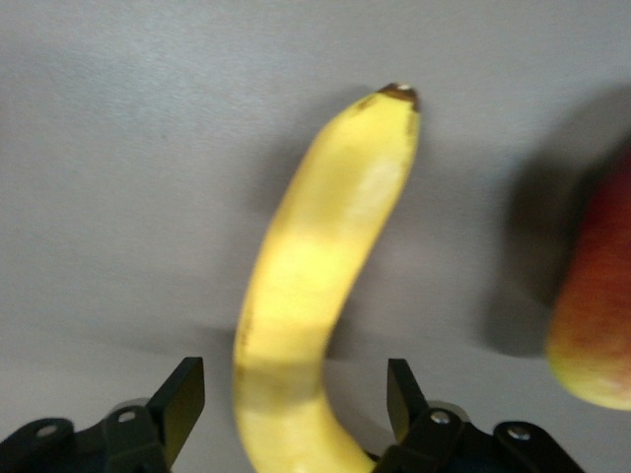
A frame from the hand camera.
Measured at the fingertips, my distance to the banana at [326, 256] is 0.07 metres.
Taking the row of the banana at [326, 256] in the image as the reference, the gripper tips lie below it.
